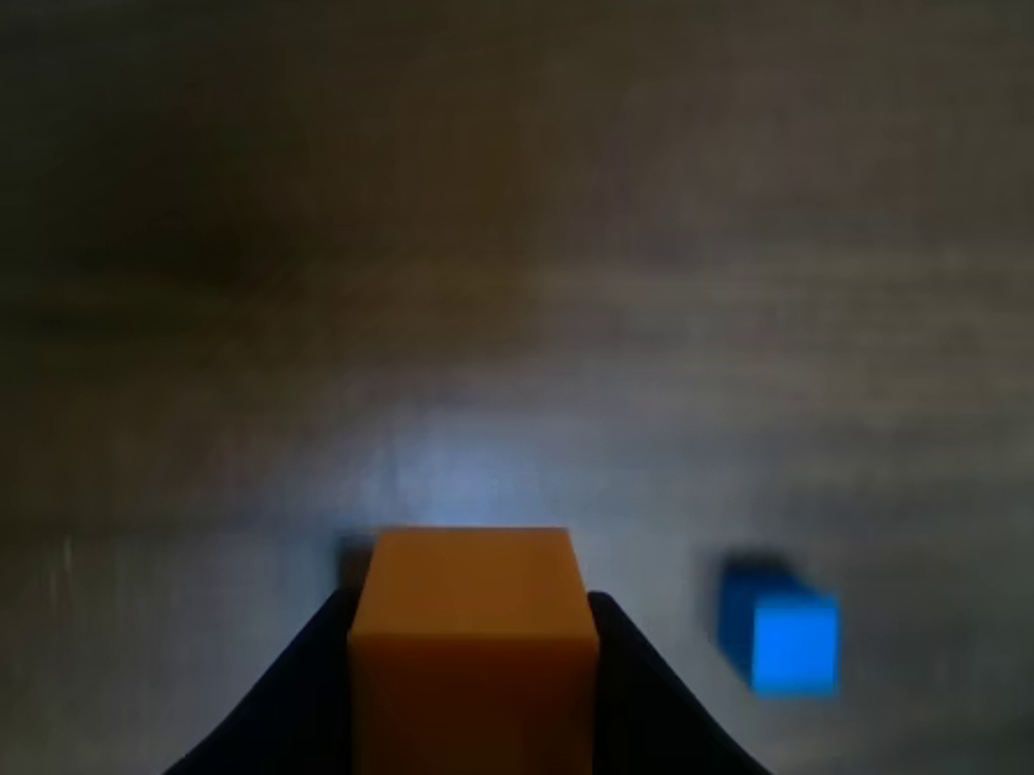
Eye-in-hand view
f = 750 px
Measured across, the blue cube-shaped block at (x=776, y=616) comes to 3.5 centimeters.
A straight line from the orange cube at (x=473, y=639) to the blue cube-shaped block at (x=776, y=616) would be 17.3 centimeters long.
